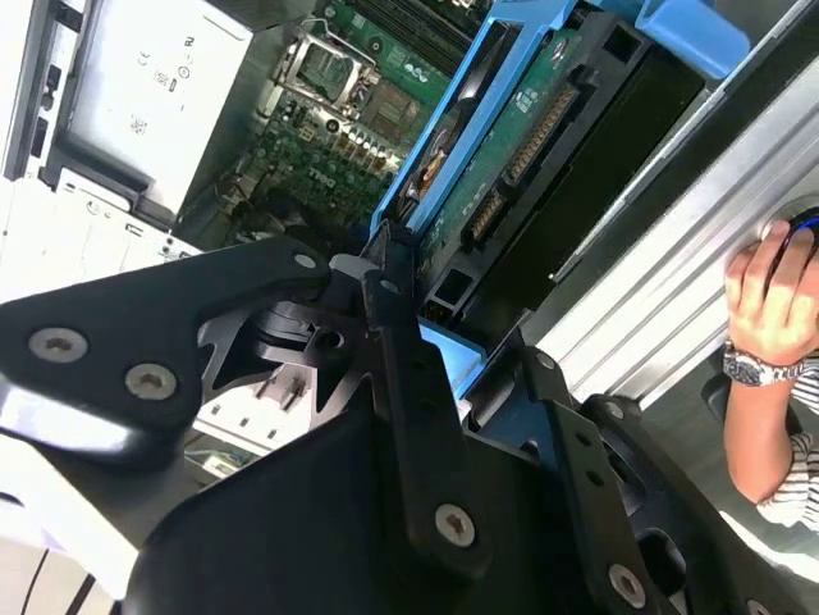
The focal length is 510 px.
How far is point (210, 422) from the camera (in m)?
0.67
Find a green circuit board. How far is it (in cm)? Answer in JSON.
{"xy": [525, 108], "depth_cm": 11.8}
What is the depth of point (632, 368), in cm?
60.1
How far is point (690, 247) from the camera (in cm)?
51.5
